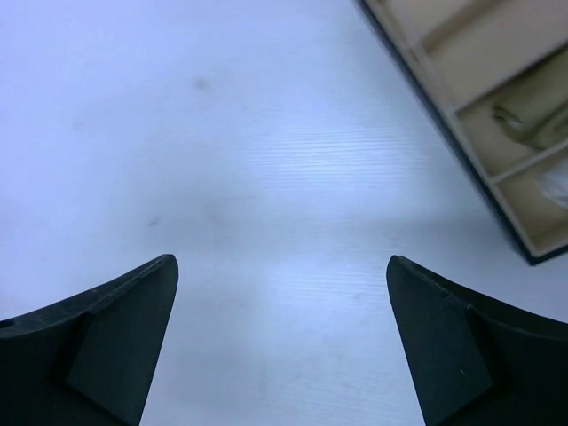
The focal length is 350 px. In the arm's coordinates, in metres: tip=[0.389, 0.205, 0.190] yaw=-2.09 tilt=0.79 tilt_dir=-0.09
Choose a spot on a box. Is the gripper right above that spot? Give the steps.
Box: pixel (482, 61)
Where the gripper would land: (359, 200)
Offset right in the image ≈ 0.092 m
Offset up in the image ≈ 0.115 m
Image right, in the arm's axes = (cos(yaw), sin(yaw)) = (cos(-2.09), sin(-2.09)) = (-0.496, -0.868)
Image up, in the arm's axes = (-sin(yaw), cos(yaw)) = (0.868, -0.496)
Move = offset right × image right + offset up × image up = 0.092 × (-0.496, -0.868) + 0.115 × (0.868, -0.496) = (0.054, -0.137) m
New position = tip + move = (0.389, 0.205) + (0.054, -0.137) = (0.443, 0.068) m
Length of the move = √(0.054² + (-0.137)²) = 0.147 m
Lined up (within 0.02 m)? 0.147 ≥ 0.02, so no
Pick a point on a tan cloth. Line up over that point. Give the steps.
Tan cloth: pixel (533, 98)
Where the gripper would land: (359, 200)
Offset right in the image ≈ 0.123 m
Offset up in the image ≈ 0.083 m
Image right, in the arm's axes = (cos(yaw), sin(yaw)) = (cos(-2.09), sin(-2.09)) = (-0.496, -0.868)
Image up, in the arm's axes = (-sin(yaw), cos(yaw)) = (0.868, -0.496)
Move = offset right × image right + offset up × image up = 0.123 × (-0.496, -0.868) + 0.083 × (0.868, -0.496) = (0.011, -0.148) m
New position = tip + move = (0.389, 0.205) + (0.011, -0.148) = (0.400, 0.057) m
Length of the move = √(0.011² + (-0.148)²) = 0.148 m
Already lined up (within 0.02 m)? 0.148 ≥ 0.02, so no
